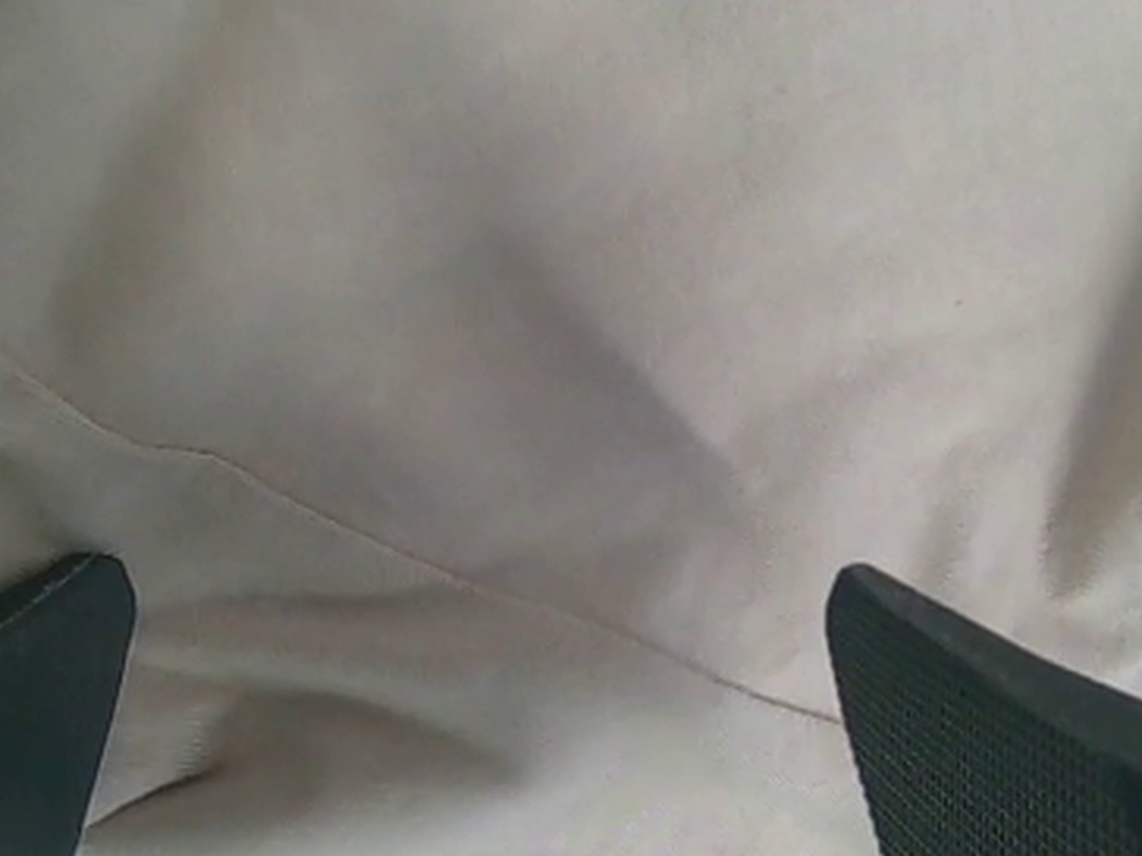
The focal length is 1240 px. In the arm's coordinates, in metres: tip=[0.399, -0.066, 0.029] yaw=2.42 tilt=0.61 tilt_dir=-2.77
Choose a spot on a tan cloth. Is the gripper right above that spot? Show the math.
Tan cloth: at (660, 152)
Going straight down, the gripper lands at: (440, 555)
Error right in the picture ≈ 0.027 m
Error up in the picture ≈ 0.051 m
Picture right, in the arm's axes = (cos(yaw), sin(yaw)) = (cos(2.42), sin(2.42)) = (-0.751, 0.661)
Picture up, in the arm's axes = (-sin(yaw), cos(yaw)) = (-0.661, -0.751)
Move = error right * picture right + error up * picture up = 0.027 * (-0.751, 0.661) + 0.051 * (-0.661, -0.751) = (-0.054, -0.020) m
New position = tip + move = (0.399, -0.066) + (-0.054, -0.020) = (0.345, -0.086) m
Length of the move = sqrt((-0.054)^2 + (-0.020)^2) = 0.058 m
Lined up (within 0.02 m)? 0.058 >= 0.02, so no
